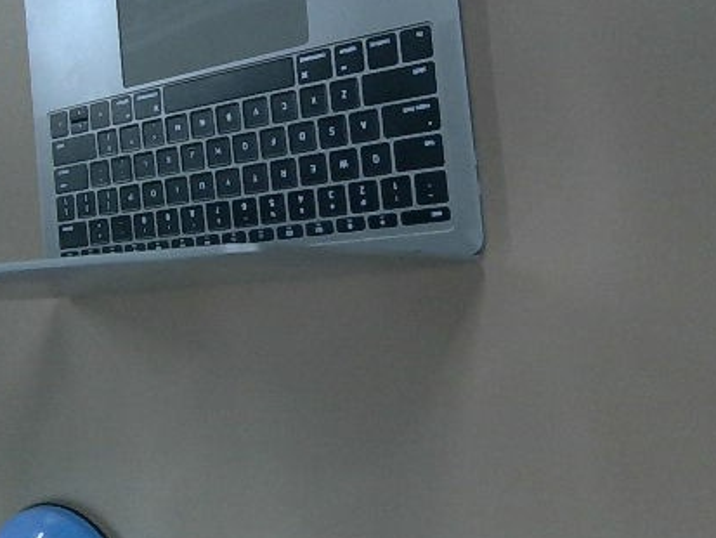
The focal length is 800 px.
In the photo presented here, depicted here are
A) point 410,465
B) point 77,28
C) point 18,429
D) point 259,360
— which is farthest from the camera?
point 18,429

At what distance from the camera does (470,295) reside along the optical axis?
0.411m

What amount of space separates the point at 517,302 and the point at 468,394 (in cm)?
5.4

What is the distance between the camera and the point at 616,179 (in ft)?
1.233

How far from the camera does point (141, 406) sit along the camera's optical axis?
51.3 cm

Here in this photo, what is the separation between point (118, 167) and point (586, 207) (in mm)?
285

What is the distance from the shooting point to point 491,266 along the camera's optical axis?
405 millimetres

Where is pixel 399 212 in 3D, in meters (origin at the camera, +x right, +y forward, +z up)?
(0.021, 0.416, 0.029)

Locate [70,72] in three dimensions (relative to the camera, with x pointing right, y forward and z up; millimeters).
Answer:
(-190, 512, 130)

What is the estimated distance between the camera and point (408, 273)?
424 millimetres

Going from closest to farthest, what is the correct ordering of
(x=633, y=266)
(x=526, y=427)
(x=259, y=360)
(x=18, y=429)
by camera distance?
(x=633, y=266) → (x=526, y=427) → (x=259, y=360) → (x=18, y=429)

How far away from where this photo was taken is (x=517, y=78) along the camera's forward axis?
392mm

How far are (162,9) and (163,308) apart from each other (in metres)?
0.185

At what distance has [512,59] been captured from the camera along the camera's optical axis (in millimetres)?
392

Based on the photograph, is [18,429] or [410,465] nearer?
[410,465]

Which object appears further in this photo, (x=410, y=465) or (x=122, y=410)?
(x=122, y=410)

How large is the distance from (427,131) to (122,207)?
20.8 centimetres

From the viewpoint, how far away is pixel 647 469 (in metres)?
0.380

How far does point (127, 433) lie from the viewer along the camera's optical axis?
51.9 centimetres

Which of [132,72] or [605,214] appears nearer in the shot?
[605,214]

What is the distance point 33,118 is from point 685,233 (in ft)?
1.349

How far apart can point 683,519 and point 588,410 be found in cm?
6.0

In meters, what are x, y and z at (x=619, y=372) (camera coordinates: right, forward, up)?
(0.120, 0.382, -0.047)
